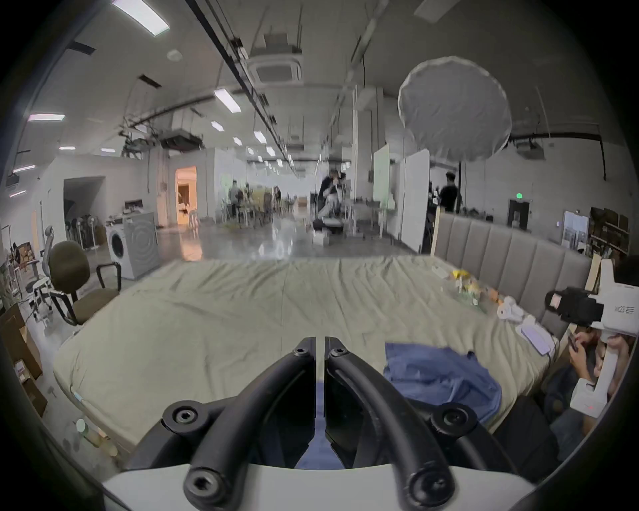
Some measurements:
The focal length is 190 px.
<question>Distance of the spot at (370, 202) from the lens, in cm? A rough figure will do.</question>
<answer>About 395 cm.</answer>
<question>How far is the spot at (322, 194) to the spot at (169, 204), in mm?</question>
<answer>About 6025 mm apart.</answer>
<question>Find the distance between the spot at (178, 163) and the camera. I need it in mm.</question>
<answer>I'd say 5408 mm.</answer>
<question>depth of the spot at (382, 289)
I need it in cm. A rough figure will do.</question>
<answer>Maybe 82 cm.</answer>
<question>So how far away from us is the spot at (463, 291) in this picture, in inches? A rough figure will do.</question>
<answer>Roughly 28 in.</answer>
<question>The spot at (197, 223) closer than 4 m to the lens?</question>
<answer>No</answer>
